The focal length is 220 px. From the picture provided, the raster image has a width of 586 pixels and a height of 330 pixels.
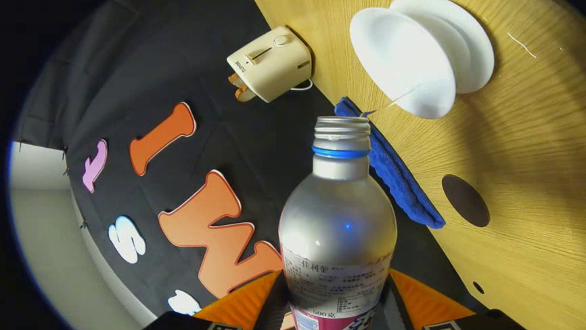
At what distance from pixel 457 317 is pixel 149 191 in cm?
80.5

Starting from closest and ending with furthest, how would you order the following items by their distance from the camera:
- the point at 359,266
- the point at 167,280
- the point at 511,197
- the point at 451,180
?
1. the point at 359,266
2. the point at 511,197
3. the point at 451,180
4. the point at 167,280

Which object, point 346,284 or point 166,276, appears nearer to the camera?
point 346,284

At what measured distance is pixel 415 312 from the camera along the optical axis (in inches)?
2.57

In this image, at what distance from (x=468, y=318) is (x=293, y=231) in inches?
3.54

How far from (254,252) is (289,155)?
301 mm

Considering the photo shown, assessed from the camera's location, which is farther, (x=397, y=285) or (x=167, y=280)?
(x=167, y=280)

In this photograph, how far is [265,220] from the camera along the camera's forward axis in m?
0.529

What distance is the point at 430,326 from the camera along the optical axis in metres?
0.048

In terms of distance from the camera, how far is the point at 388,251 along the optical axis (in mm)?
82

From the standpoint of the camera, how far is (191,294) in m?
0.559

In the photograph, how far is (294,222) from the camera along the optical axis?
0.090m

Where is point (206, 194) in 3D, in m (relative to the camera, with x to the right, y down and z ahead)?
(-0.244, 0.086, 0.568)

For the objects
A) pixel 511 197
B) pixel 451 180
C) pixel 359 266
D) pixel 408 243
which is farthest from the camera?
pixel 408 243

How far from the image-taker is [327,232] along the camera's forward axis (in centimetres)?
8.0

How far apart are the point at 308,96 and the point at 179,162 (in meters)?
0.446

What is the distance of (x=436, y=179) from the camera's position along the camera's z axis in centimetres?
27.0

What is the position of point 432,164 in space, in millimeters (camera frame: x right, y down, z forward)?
(194, -5, 258)

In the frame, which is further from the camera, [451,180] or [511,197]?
[451,180]

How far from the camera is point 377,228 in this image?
0.080m

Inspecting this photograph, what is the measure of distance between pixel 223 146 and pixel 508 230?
2.132 ft

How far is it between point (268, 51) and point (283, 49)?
29mm

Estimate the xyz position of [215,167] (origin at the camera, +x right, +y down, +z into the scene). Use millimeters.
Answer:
(-219, 5, 582)
